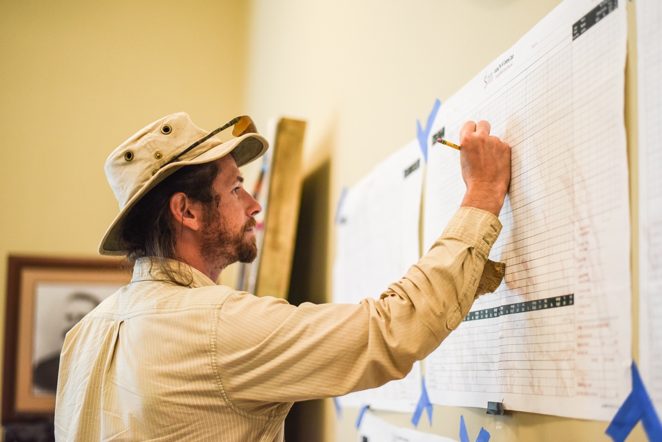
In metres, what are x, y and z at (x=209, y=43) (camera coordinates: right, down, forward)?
(-0.72, -1.05, 3.54)

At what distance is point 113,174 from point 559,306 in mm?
849

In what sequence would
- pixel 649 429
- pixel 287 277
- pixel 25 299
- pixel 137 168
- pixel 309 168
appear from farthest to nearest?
1. pixel 25 299
2. pixel 309 168
3. pixel 287 277
4. pixel 137 168
5. pixel 649 429

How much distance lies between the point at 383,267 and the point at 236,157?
0.42 m

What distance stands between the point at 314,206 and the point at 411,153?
819 millimetres

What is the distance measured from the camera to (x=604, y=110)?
2.23 feet

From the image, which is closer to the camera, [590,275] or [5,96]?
[590,275]

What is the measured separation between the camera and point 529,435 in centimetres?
78

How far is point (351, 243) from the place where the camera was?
1581 mm

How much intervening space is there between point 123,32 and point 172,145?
103 inches

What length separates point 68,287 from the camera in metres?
3.19

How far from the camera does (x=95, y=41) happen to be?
3.37 metres

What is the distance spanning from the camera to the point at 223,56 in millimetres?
3559

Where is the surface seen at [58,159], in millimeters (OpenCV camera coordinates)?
(-1466, -330, 3238)

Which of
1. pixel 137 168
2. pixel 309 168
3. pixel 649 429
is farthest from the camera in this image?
pixel 309 168

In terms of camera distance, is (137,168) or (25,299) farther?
(25,299)

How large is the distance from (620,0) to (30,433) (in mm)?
2951

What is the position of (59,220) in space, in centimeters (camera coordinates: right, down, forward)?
(-144, 0, 319)

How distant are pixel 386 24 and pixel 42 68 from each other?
8.50 feet

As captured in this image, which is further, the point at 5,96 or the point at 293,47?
the point at 5,96

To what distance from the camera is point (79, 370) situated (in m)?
1.09

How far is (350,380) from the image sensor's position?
31.6 inches

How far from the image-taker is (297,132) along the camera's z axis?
1875 mm
